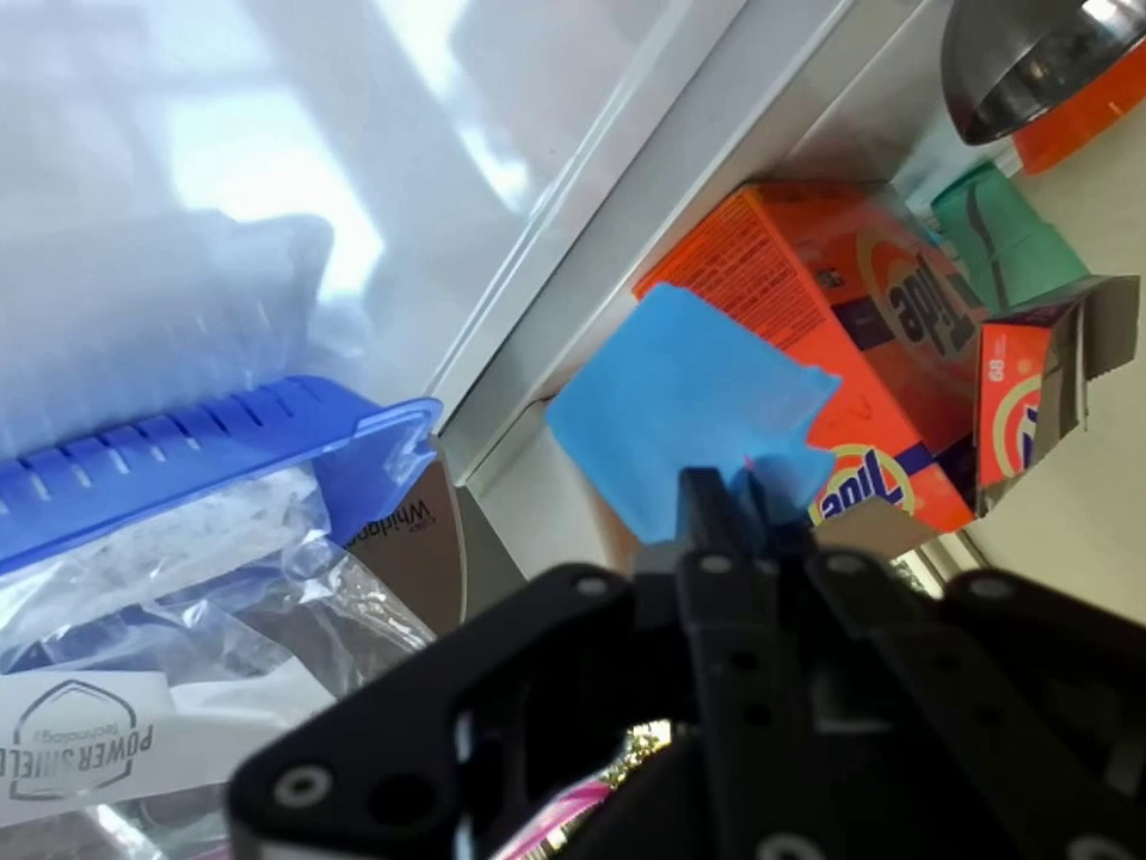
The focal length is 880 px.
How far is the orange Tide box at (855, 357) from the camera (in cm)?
46.6
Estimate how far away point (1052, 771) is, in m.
0.079
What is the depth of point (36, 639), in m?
0.331
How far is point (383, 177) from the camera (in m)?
0.288
